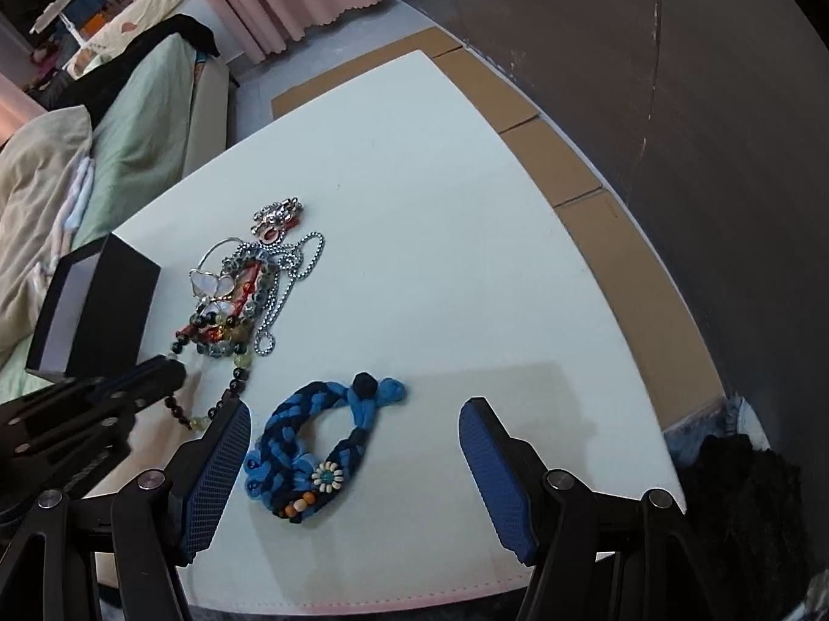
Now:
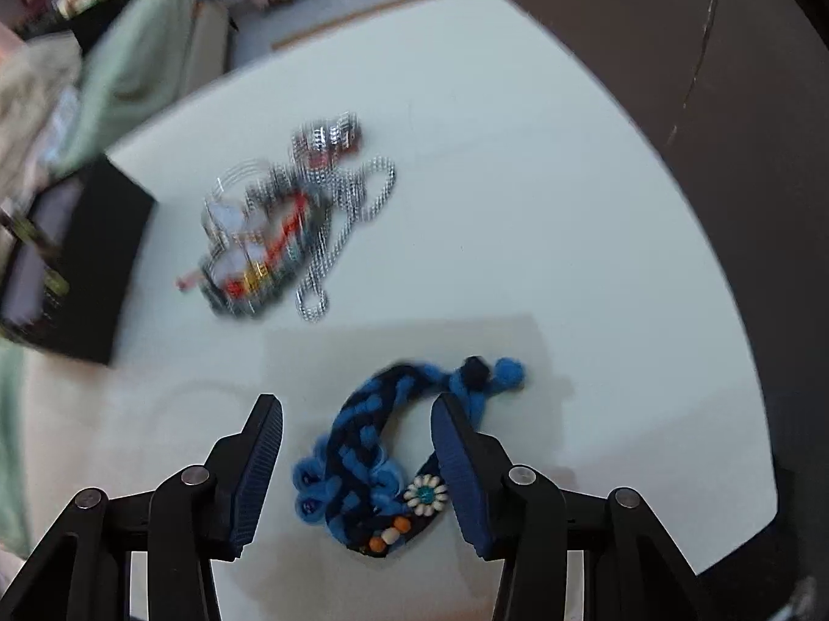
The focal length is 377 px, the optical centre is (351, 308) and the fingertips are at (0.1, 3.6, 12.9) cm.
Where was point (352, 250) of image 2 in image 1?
[291, 301]
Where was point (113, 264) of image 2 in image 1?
[126, 320]
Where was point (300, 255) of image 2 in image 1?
[255, 308]
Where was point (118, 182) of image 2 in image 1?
[126, 254]
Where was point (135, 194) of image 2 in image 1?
[141, 263]
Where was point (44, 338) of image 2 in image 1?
[71, 378]
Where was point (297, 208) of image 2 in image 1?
[253, 274]
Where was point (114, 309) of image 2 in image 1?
[129, 355]
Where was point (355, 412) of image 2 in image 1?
[280, 417]
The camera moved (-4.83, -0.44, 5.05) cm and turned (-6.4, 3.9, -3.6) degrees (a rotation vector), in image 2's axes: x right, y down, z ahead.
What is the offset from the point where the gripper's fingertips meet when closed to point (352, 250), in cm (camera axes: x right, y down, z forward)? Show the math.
Same point in image 1: (291, 301)
Lens distortion: small
With the camera's turn undone = (291, 301) rotated by (6.4, -3.9, 3.6) degrees = (266, 254)
Disparity in x = 266 − 352 = -86 px
Pixels from centre = 266 − 351 = -85 px
Depth = (focal length × move right − pixels from centre × move ahead) / disparity = (377 × (-4.83) − (-85) × 5.05) / (-86) = (-1820.91 − (-429.25)) / (-86) = -1391.66 / (-86) = 16.2 cm
Right of the camera = (x − centre x) × depth / focal length = (352 − 351) × 16.2 / 377 = 0.0 cm
Down from the camera = (y − centre y) × depth / focal length = (250 − 308) × 16.2 / 377 = -2.5 cm
From the fingertips = (right, down, depth) − fingertips = (0.0, -2.5, 16.2) − (0.1, 3.6, 12.9) = (-0.1, -6.1, 3.3) cm
Would closing now pinch that exact spot? no
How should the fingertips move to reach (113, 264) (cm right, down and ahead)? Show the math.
Same point in image 1: (126, 320)
Lens distortion: too large to triangulate
Depth ≈ 18.9 cm
Right of the camera ≈ -14.0 cm
Down from the camera ≈ -2.6 cm
From the fingertips = (right, down, depth) − fingertips = (-14.0, -2.6, 18.9) − (0.1, 3.6, 12.9) = (-14.1, -6.2, 6.0) cm
Would closing now pinch that exact spot? no
